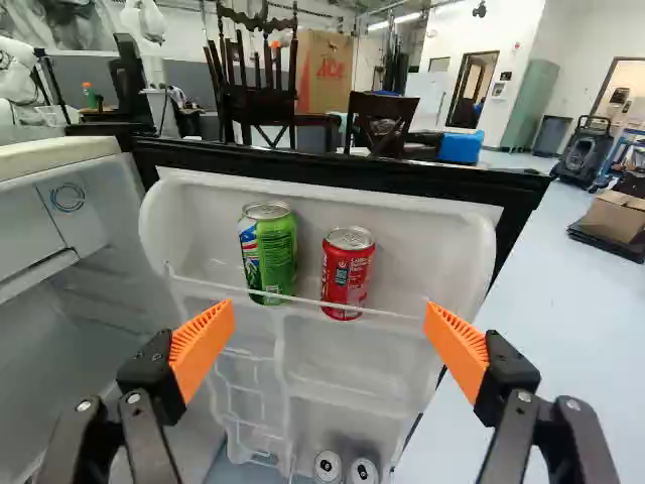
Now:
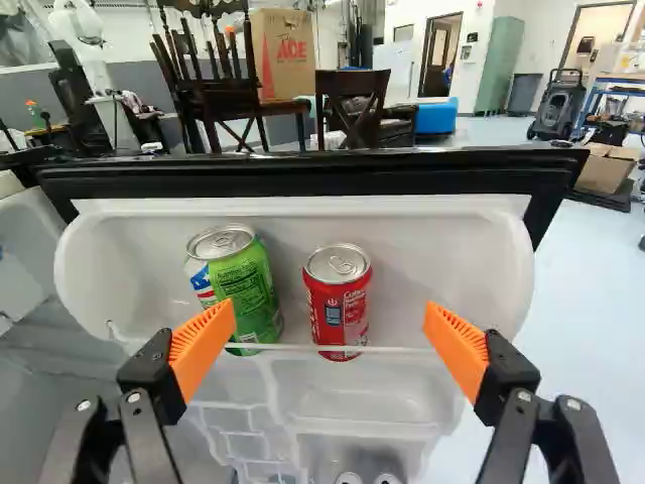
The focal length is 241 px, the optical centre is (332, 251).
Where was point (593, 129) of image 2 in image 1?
[616, 178]
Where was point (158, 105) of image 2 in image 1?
[200, 103]
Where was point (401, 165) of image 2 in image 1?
[407, 172]
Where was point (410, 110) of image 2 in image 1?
[435, 137]
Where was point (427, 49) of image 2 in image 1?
[460, 82]
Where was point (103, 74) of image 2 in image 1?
[159, 68]
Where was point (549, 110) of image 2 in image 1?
[575, 154]
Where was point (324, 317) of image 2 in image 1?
[333, 277]
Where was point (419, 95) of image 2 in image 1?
[447, 124]
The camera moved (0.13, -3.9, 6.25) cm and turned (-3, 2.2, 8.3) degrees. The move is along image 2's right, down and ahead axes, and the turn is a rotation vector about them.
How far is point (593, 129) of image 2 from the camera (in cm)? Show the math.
Match in image 1: (616, 178)
Lens distortion: too large to triangulate
Estimated depth ~ 291.7 cm
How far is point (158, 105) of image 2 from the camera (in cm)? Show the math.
Match in image 1: (200, 103)
Lens distortion: small
Corrected for the turn = (200, 103) rotated by (3, -2.2, -8.3) degrees = (161, 104)
Disparity in x = 161 - 158 = 3 px, too small to triangulate
Estimated depth ~ 248.7 cm
